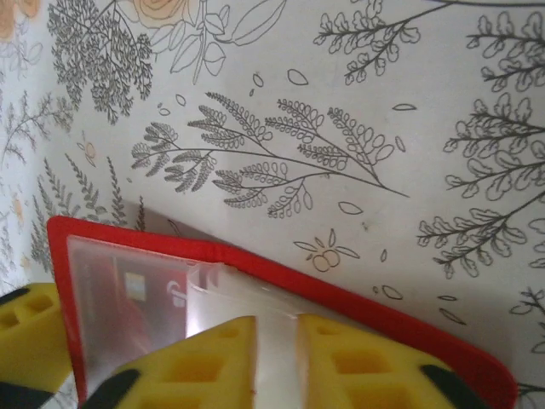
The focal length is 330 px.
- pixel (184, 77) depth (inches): 4.4
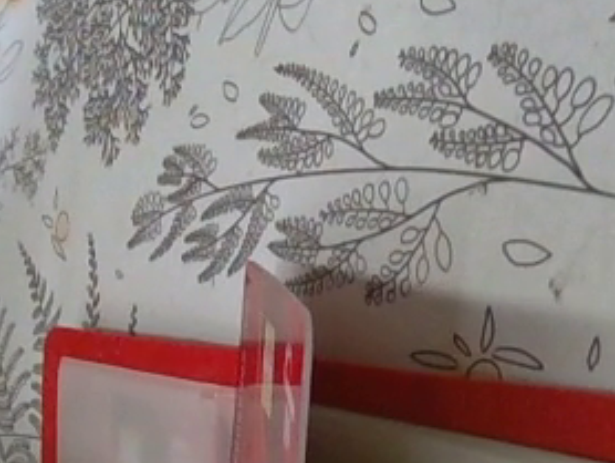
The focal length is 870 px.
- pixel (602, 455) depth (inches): 3.4
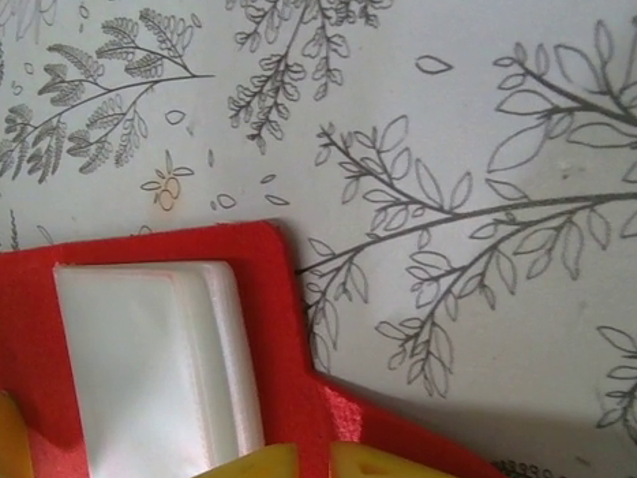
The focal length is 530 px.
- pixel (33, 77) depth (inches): 6.1
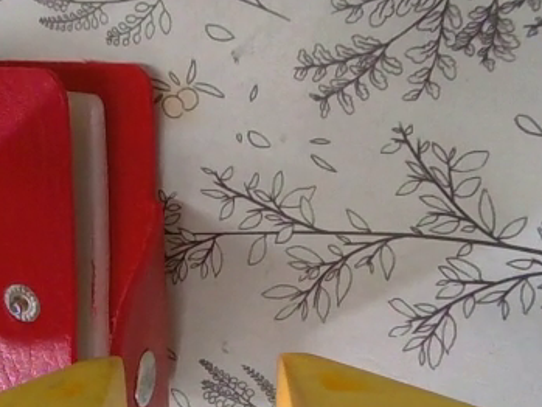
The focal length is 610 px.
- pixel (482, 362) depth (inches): 4.9
